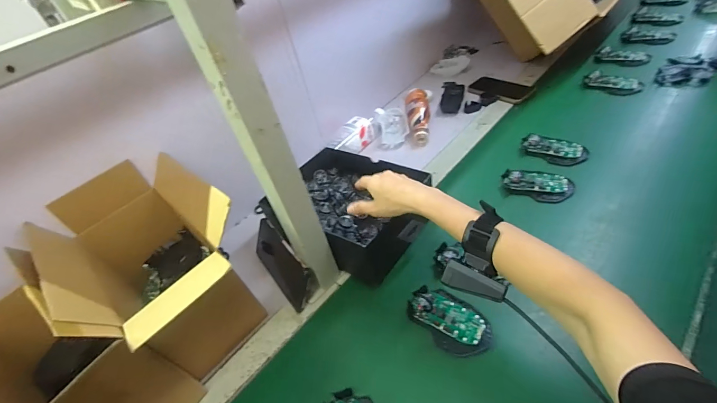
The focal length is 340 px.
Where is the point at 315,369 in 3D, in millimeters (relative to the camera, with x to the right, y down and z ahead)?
(-60, 233, 477)

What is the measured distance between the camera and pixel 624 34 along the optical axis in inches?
42.33

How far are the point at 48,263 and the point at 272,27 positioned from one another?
0.50 meters

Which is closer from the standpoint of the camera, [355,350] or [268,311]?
[355,350]

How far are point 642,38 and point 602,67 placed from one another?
24.0 cm

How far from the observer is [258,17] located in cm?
59.8

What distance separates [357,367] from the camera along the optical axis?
461 mm

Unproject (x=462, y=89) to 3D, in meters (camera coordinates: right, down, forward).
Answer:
(0.288, -0.308, 0.949)

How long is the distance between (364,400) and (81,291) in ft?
1.18

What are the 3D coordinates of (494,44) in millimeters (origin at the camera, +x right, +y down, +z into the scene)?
(479, -556, 1215)

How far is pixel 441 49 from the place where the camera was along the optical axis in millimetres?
1162

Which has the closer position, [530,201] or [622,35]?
[530,201]

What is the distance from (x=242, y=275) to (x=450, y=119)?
0.62 m

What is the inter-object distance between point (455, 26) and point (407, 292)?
0.99 meters

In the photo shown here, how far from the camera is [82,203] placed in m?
0.51

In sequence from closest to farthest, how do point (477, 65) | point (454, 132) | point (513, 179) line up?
1. point (513, 179)
2. point (454, 132)
3. point (477, 65)

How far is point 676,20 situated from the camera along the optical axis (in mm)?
1131

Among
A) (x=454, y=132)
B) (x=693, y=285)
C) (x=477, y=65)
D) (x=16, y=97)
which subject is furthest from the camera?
(x=477, y=65)

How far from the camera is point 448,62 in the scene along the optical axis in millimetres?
1080

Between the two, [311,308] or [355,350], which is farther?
[311,308]

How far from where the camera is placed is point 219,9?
0.931ft

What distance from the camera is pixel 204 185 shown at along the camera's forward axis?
47.3 cm

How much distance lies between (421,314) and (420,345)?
0.134ft
